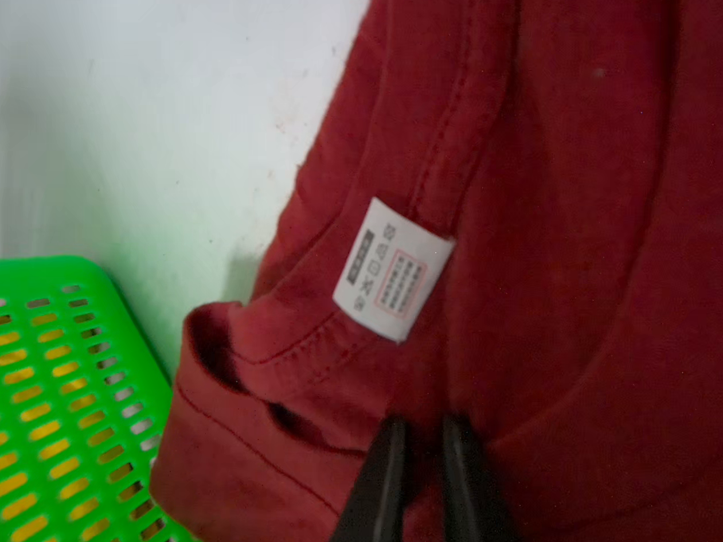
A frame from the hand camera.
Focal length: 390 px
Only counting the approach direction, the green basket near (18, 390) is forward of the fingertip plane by 4.3 cm.
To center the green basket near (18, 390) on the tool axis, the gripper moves 15.7 cm to the left and 3.6 cm down.
